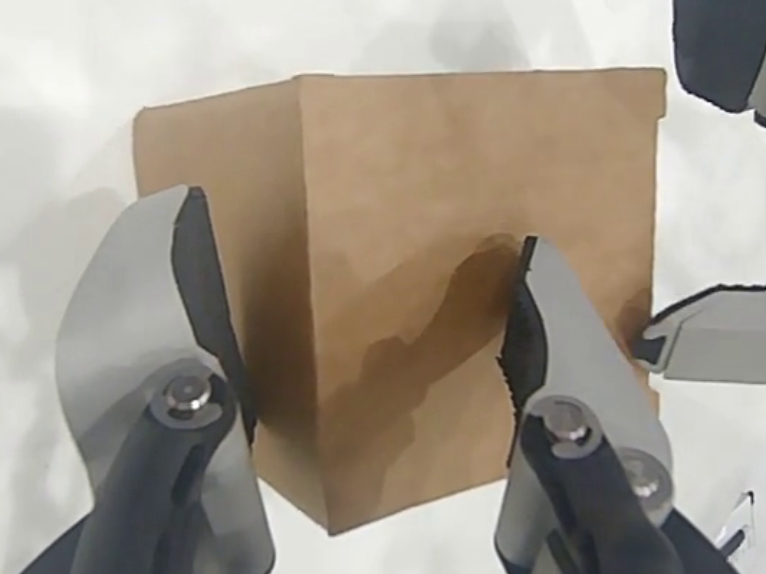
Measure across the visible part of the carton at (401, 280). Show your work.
Real size ≈ 7.9 cm
Edges: (397, 76), (407, 510)
Apparent size = √((407 − 397)² + (510 − 76)²) = 434 px
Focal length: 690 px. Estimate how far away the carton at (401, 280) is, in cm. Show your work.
Depth = focal length × real size ÷ apparent size = 690 × 7.9 ÷ 434 = 12.6 cm
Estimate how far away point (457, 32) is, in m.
0.228
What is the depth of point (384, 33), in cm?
21.1
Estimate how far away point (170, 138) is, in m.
0.151
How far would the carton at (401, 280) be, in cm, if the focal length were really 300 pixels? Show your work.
Depth = focal length × real size ÷ apparent size = 300 × 7.9 ÷ 434 = 5.5 cm
